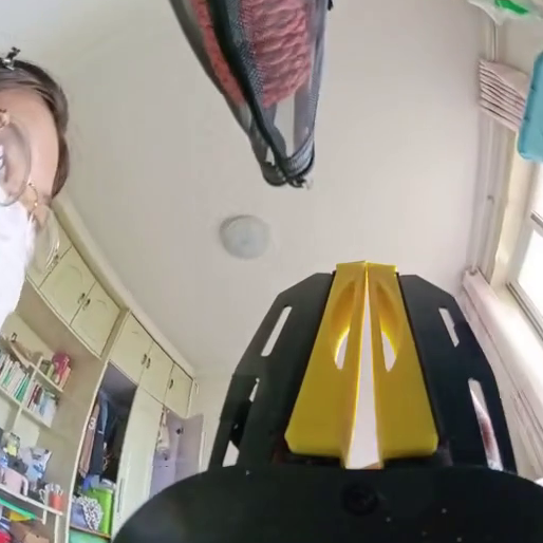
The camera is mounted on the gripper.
The surface at x=242, y=304 and the surface at x=451, y=408 sit about 3.29 m from each other.
From the camera's viewpoint, the farther of the surface at x=451, y=408 and the surface at x=153, y=433 is the surface at x=153, y=433.
Looking at the surface at x=444, y=66 and the surface at x=113, y=180, the camera sits closer to the surface at x=444, y=66.
The z-distance from the camera to the surface at x=231, y=251 is 2.89 m.
Looking through the camera, the surface at x=242, y=304 is about 3.31 m away.
The distance between the lens and the surface at x=155, y=426 is 3.13 m.
The surface at x=155, y=426 and the surface at x=444, y=66 sit about 4.60 m from each other.
